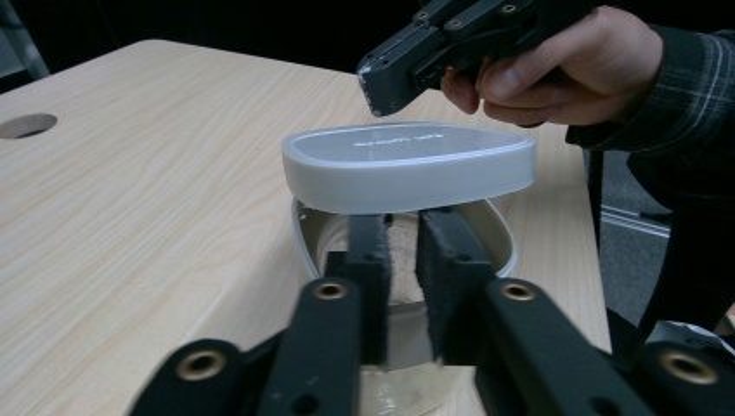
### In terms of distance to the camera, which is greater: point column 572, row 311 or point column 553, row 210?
point column 553, row 210

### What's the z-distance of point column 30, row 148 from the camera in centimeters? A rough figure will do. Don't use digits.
thirty-four centimetres

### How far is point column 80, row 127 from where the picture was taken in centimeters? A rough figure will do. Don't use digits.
thirty-six centimetres

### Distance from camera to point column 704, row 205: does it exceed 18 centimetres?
yes

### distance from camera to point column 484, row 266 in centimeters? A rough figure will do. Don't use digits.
eight centimetres

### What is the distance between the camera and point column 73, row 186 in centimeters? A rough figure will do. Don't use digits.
thirty centimetres

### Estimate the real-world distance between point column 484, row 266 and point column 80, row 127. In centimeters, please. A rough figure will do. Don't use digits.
forty-three centimetres

